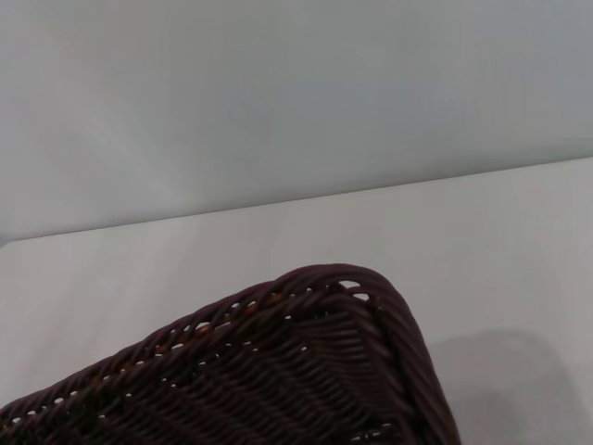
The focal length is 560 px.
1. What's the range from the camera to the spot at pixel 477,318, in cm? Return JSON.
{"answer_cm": 34.8}
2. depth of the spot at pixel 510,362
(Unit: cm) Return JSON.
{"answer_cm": 31.8}
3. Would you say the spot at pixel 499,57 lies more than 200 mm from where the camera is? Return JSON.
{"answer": true}
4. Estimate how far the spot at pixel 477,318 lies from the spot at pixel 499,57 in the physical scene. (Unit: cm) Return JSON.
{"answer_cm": 17.5}
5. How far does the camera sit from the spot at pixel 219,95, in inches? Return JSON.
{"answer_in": 17.1}
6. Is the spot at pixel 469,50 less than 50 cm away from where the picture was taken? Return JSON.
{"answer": true}
